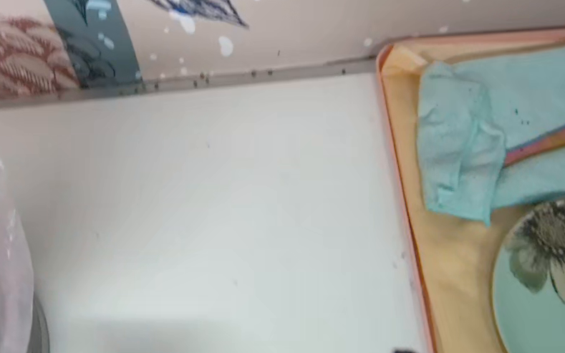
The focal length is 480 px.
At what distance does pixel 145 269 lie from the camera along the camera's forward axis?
0.479 m

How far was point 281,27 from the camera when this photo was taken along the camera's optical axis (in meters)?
0.571

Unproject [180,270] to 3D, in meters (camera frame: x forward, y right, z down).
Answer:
(0.481, -0.103, 0.085)

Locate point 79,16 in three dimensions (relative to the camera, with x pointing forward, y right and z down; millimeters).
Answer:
(511, -234, -174)

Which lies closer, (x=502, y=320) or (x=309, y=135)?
(x=502, y=320)

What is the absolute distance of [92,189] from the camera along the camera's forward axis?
0.514 m

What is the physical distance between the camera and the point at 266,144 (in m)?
0.545

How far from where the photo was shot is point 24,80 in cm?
57.9

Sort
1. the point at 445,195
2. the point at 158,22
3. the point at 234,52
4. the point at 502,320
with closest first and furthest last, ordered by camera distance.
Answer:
the point at 502,320
the point at 445,195
the point at 158,22
the point at 234,52

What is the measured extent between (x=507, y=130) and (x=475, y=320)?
0.177m

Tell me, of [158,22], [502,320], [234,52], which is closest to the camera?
[502,320]

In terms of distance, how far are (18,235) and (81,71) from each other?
34.1cm

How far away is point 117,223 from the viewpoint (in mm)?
498

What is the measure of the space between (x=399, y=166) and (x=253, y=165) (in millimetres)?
139

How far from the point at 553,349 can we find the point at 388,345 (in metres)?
0.112

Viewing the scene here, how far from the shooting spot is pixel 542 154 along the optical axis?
525 mm

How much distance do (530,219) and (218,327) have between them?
0.899 feet

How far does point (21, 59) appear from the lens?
55.1 cm

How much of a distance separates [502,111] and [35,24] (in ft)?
1.653

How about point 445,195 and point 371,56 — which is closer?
point 445,195

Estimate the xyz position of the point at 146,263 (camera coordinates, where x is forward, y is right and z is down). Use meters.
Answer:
(0.482, -0.137, 0.082)

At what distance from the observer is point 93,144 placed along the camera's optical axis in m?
0.540

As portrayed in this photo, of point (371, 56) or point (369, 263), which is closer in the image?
point (369, 263)
